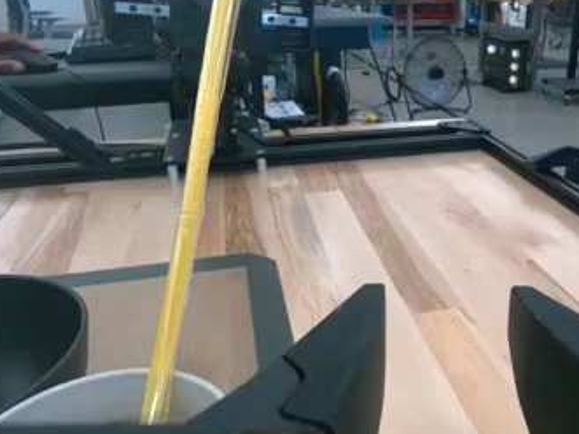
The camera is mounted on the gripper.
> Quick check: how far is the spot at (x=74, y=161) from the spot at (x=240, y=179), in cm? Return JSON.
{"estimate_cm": 21.9}
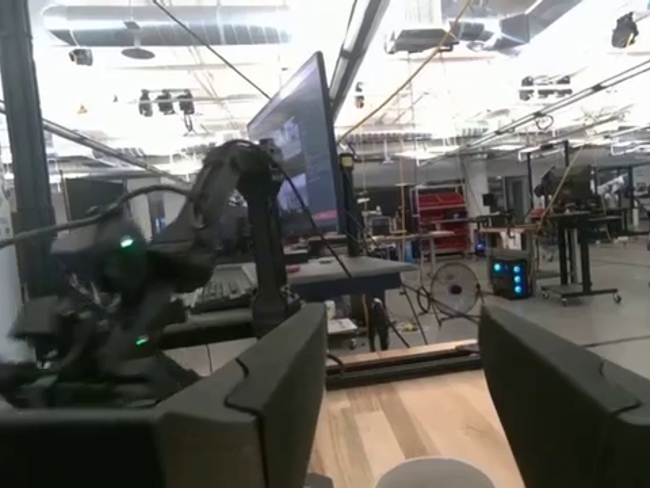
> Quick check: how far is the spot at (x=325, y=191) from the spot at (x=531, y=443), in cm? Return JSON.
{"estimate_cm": 111.1}
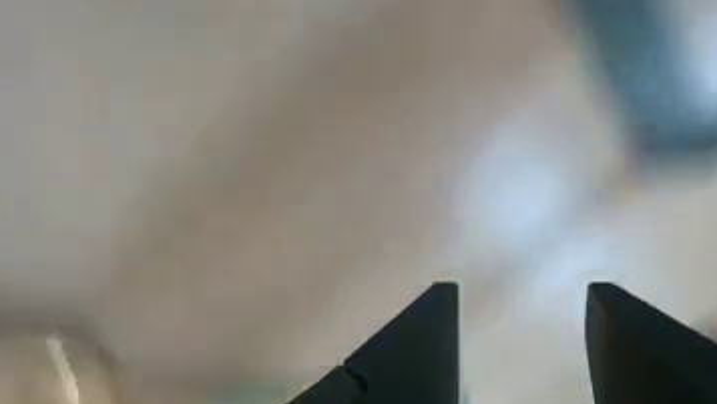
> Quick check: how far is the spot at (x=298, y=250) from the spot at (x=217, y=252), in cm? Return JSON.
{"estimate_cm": 1.9}
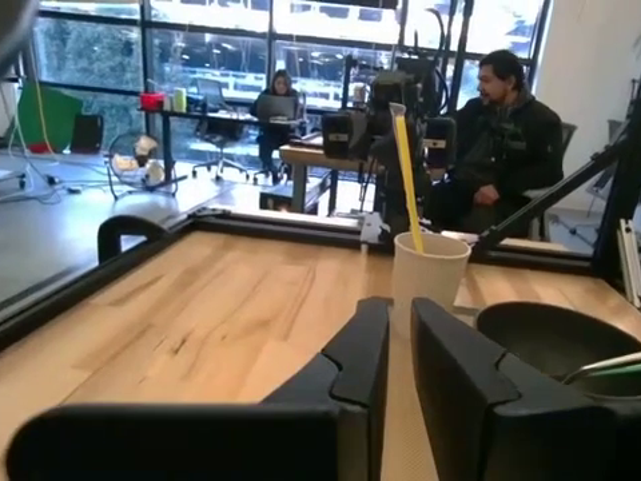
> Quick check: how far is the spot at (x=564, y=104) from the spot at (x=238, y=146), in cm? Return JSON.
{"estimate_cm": 301.9}
